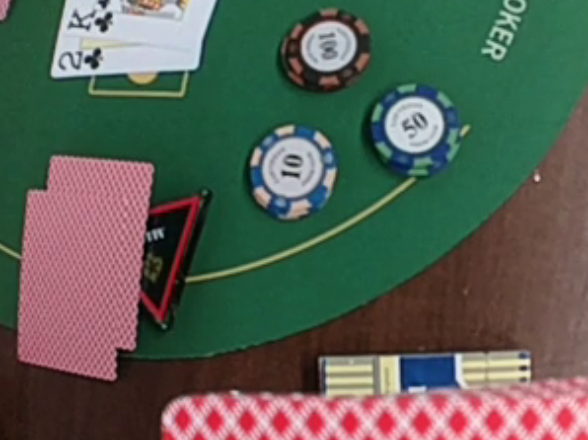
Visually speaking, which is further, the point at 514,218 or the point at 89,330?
the point at 89,330

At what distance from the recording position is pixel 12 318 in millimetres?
332

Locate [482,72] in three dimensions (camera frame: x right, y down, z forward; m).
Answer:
(0.089, -0.072, 0.305)

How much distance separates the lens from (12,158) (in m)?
0.347

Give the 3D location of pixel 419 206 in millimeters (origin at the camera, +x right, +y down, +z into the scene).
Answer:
(57, -6, 300)

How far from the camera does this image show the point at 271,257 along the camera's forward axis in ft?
1.016

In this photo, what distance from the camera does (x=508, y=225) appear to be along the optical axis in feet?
0.962

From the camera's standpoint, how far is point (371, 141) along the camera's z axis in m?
0.304

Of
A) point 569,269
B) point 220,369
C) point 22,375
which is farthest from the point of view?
point 22,375

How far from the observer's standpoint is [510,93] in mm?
301

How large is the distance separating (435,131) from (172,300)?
0.473 ft

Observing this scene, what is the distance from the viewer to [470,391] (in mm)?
68

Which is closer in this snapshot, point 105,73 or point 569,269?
point 569,269

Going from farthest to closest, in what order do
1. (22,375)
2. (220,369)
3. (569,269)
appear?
(22,375) → (220,369) → (569,269)

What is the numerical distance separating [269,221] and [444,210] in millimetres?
82

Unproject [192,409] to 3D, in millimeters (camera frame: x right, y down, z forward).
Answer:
(-12, 21, 73)

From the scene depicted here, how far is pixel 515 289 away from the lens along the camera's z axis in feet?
0.945

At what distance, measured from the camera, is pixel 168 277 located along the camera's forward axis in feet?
1.007

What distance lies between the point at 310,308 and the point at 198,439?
9.12 inches

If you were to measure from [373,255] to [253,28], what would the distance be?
131 millimetres

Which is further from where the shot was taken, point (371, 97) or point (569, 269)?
point (371, 97)

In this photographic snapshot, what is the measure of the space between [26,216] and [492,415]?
1.022 ft

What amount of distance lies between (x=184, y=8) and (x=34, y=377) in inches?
8.11
